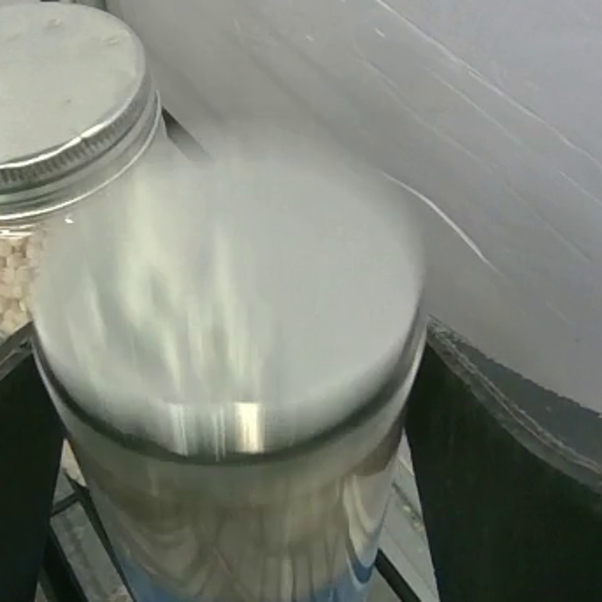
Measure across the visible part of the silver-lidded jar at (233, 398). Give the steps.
Actual span ~ 5.2 cm
Opposite edges: (55, 398), (404, 398)
Span in pixels = 404 - 55 = 349 px
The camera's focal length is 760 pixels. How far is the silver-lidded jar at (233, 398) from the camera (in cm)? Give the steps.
Depth = focal length * actual span / span in pixels = 760 * 5.2 / 349 = 11.3 cm
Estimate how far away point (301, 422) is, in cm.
10.5
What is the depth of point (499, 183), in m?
0.25
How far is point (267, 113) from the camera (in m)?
0.40
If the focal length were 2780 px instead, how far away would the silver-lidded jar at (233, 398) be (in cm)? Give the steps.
Depth = focal length * actual span / span in pixels = 2780 * 5.2 / 349 = 41.4 cm
